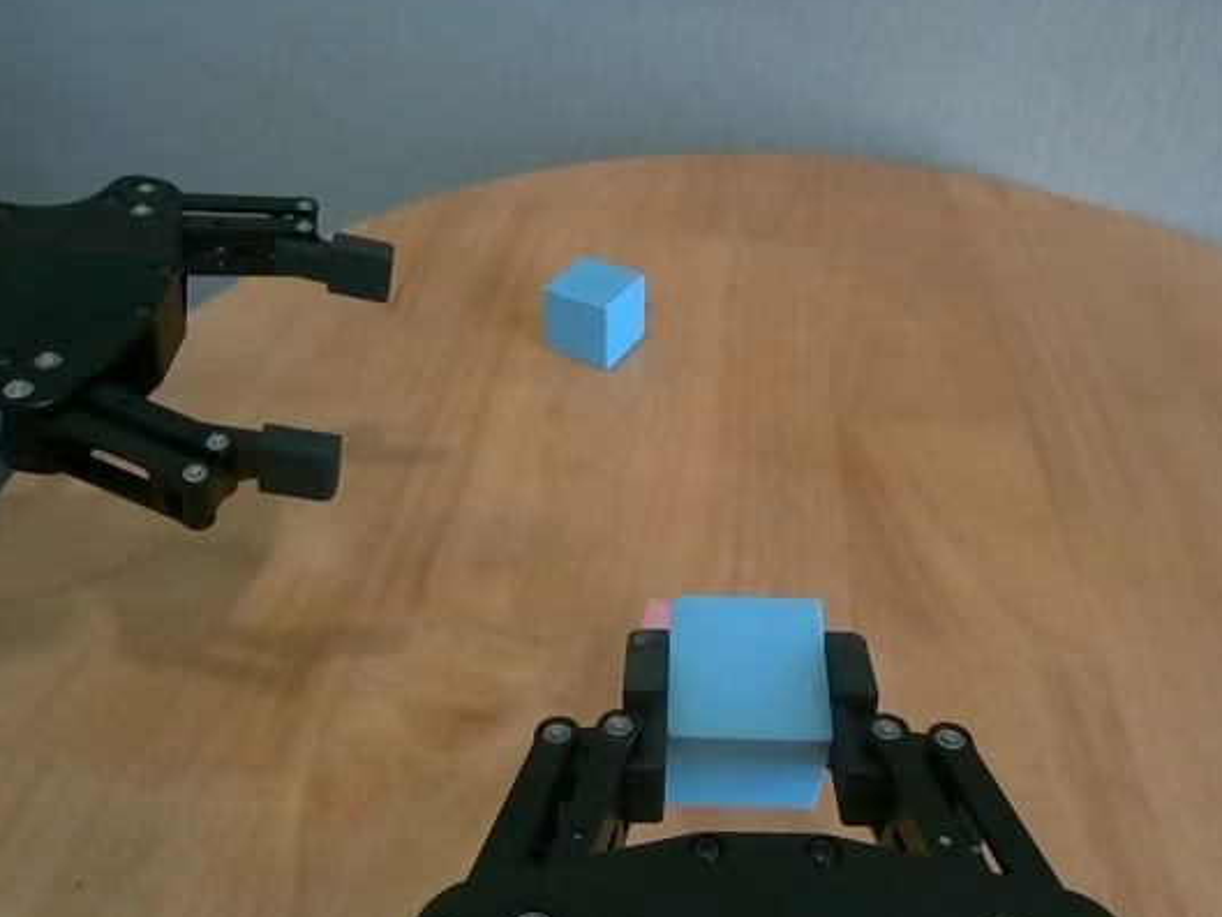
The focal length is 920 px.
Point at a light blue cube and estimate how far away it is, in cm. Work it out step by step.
Position in the image: (597, 299)
Edges: (594, 259), (594, 366)
Apparent size = 366 - 259 = 107 px
True size ≈ 4.5 cm
Distance from the camera = focal length * true size / apparent size = 920 * 4.5 / 107 = 38.7 cm
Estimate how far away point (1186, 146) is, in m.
0.474
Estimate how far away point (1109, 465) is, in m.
0.343
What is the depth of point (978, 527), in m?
0.314
